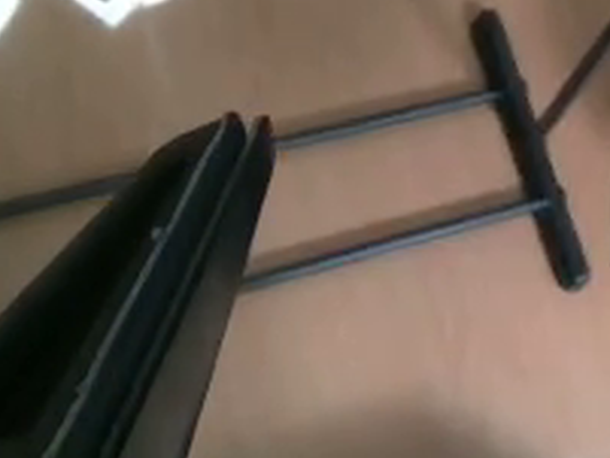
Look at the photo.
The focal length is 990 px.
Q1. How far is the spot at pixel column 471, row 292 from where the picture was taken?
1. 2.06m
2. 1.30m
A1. 2. 1.30m

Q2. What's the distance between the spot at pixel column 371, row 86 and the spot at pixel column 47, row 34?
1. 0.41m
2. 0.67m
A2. 1. 0.41m

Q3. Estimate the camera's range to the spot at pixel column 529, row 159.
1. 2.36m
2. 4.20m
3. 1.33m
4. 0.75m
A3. 3. 1.33m

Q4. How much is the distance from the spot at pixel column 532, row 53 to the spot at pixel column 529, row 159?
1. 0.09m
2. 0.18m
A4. 2. 0.18m

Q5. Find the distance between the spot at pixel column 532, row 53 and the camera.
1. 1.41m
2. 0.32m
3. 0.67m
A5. 1. 1.41m

